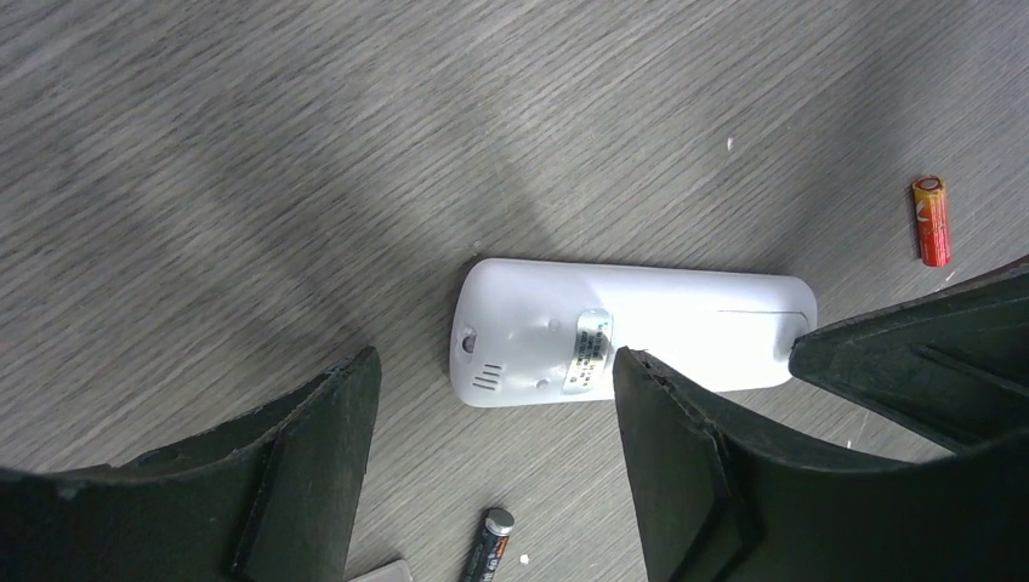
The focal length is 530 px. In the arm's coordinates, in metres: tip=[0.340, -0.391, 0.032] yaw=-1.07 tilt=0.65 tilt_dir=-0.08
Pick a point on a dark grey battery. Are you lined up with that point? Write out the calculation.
Dark grey battery: at (498, 524)
Going straight down, the gripper lands at: (503, 356)
Gap right in the image ≈ 0.003 m
Gap up in the image ≈ -0.072 m
Image right, in the arm's axes = (cos(yaw), sin(yaw)) = (cos(-1.07), sin(-1.07)) = (0.480, -0.877)
Image up, in the arm's axes = (-sin(yaw), cos(yaw)) = (0.877, 0.480)
Move = gap right × image right + gap up × image up = 0.003 × (0.480, -0.877) + (-0.072) × (0.877, 0.480) = (-0.062, -0.037) m
Goal = tip + move = (0.340, -0.391) + (-0.062, -0.037) = (0.278, -0.428) m
Distance to move = √((-0.062)² + (-0.037)²) = 0.072 m
Lined up (within 0.02 m)? 0.072 ≥ 0.02, so no
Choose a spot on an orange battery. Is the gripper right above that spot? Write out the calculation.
Orange battery: at (931, 187)
Going straight down, the gripper lands at: (503, 356)
Gap right in the image ≈ 0.195 m
Gap up in the image ≈ 0.037 m
Image right, in the arm's axes = (cos(yaw), sin(yaw)) = (cos(-1.07), sin(-1.07)) = (0.480, -0.877)
Image up, in the arm's axes = (-sin(yaw), cos(yaw)) = (0.877, 0.480)
Move = gap right × image right + gap up × image up = 0.195 × (0.480, -0.877) + 0.037 × (0.877, 0.480) = (0.126, -0.153) m
Goal = tip + move = (0.340, -0.391) + (0.126, -0.153) = (0.466, -0.544) m
Distance to move = √(0.126² + (-0.153)²) = 0.198 m
Lined up (within 0.02 m)? 0.198 ≥ 0.02, so no
